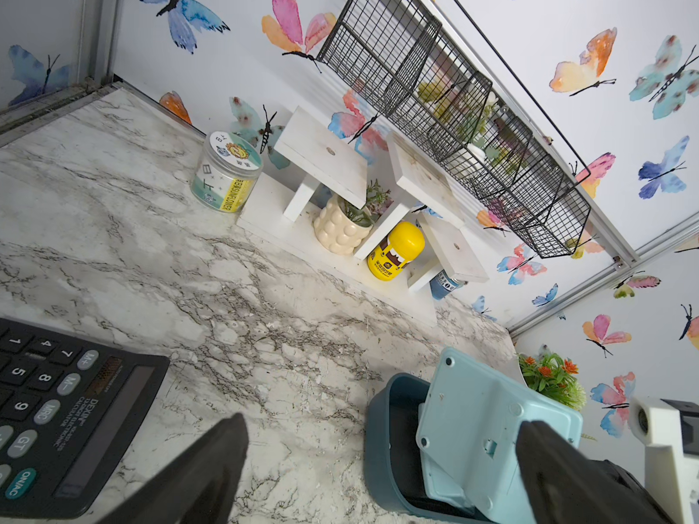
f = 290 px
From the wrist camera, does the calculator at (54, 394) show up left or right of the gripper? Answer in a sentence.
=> To reach the calculator at (54, 394), the hand has to go left.
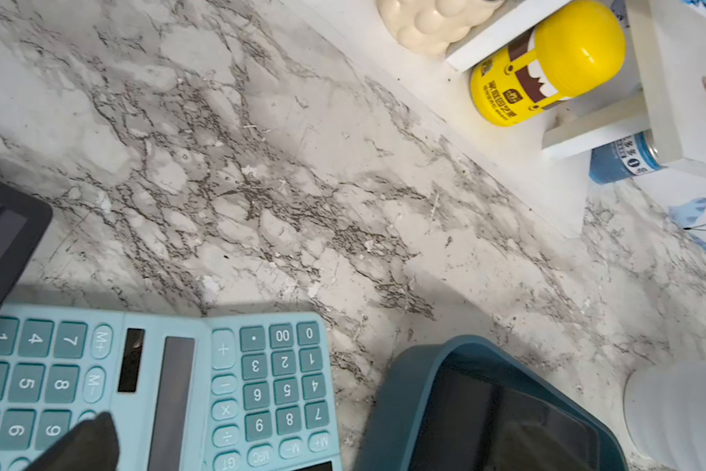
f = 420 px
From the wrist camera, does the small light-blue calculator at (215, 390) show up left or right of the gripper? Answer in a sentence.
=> To reach the small light-blue calculator at (215, 390), the hand has to go left.
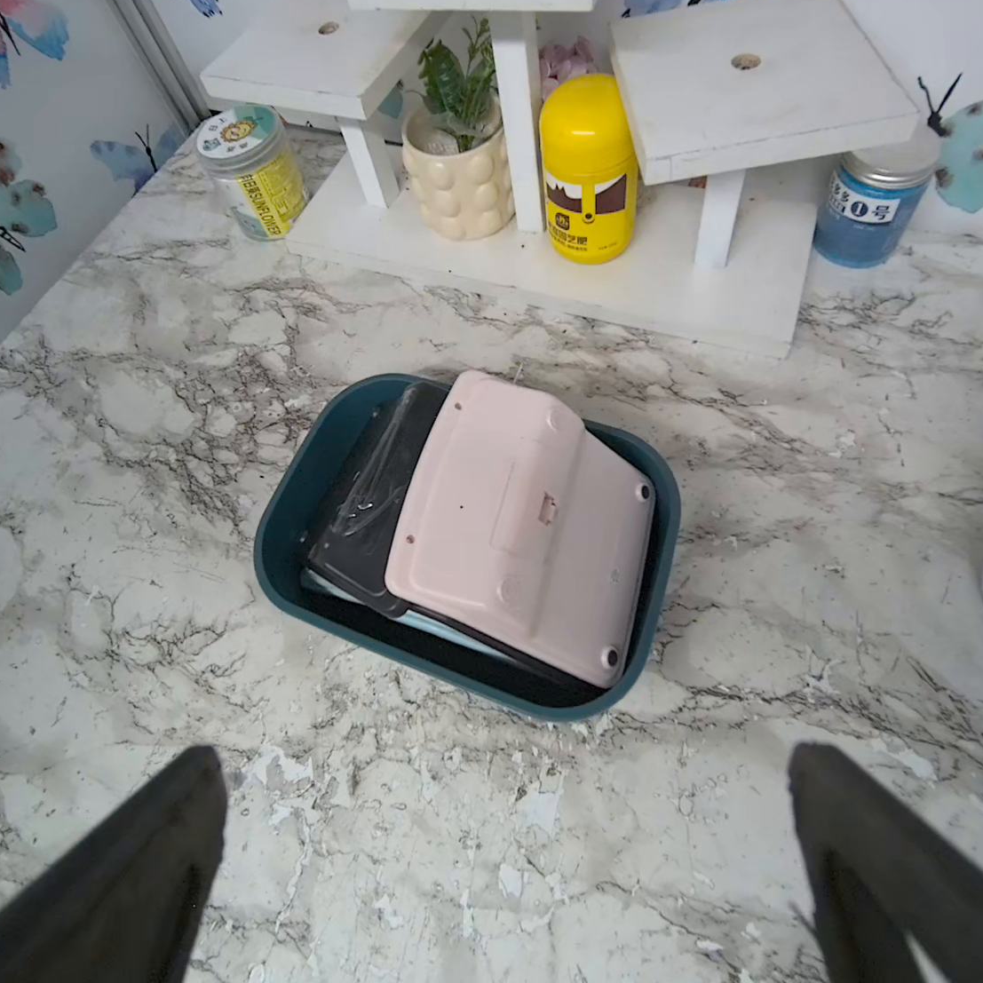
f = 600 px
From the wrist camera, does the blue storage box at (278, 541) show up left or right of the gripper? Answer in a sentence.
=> To reach the blue storage box at (278, 541), the hand has to go left.
